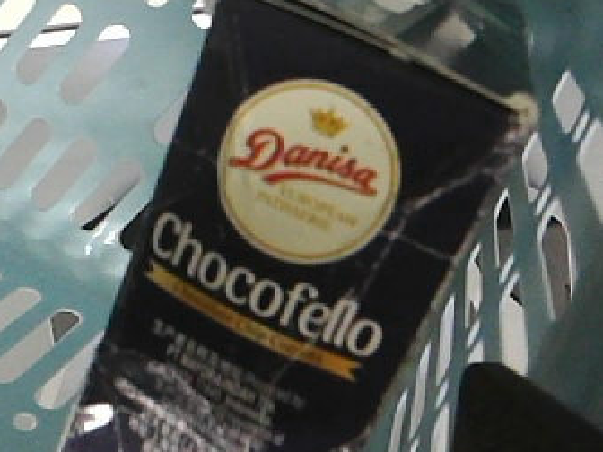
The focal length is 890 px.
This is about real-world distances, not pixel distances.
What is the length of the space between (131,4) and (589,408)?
203 mm

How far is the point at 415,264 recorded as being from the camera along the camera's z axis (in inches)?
4.55

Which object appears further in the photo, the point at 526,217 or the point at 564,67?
the point at 564,67

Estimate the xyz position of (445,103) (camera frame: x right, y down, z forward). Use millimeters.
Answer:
(17, -15, 110)

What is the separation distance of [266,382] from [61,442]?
39 millimetres

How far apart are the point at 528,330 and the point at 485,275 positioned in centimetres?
5.5

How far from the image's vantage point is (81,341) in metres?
0.288

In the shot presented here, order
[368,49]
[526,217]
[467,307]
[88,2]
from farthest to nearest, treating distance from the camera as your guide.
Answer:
[88,2] > [467,307] > [526,217] > [368,49]

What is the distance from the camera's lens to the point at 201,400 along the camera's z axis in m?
0.127

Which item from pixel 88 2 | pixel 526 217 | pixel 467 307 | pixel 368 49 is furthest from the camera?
pixel 88 2

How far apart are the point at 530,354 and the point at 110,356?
73 millimetres

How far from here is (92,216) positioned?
0.310 m

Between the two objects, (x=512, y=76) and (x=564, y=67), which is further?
(x=564, y=67)

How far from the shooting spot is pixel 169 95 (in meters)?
0.288

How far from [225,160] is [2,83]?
0.213m

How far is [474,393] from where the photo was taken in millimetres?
116

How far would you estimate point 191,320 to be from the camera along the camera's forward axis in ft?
0.407

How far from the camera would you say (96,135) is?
0.299 meters

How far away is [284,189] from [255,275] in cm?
1.3

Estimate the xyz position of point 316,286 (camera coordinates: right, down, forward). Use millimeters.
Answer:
(2, 8, 118)

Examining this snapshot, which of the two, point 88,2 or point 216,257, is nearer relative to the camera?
point 216,257

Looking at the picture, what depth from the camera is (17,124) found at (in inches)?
12.04

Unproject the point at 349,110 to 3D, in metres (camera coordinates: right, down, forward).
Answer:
(0.006, -0.014, 0.111)
